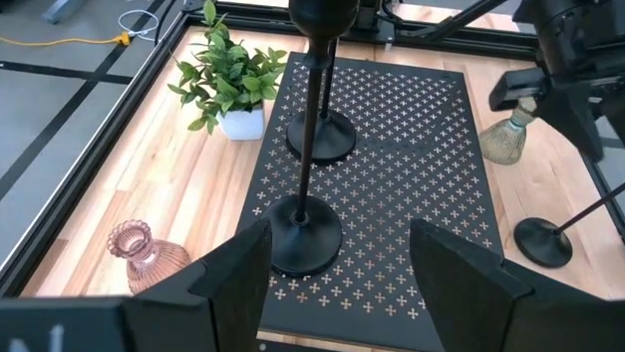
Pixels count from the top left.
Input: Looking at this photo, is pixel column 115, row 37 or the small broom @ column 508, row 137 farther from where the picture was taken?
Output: Pixel column 115, row 37
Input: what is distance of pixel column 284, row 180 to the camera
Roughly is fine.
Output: Around 29 centimeters
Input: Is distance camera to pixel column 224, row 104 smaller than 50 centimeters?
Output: Yes
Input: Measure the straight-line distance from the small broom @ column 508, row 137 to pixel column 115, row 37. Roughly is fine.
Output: Around 237 centimeters
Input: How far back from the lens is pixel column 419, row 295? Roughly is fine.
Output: Around 24 centimeters
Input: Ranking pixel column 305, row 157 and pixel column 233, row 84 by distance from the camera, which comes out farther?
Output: Pixel column 233, row 84
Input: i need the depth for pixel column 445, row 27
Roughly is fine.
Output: Around 63 centimeters
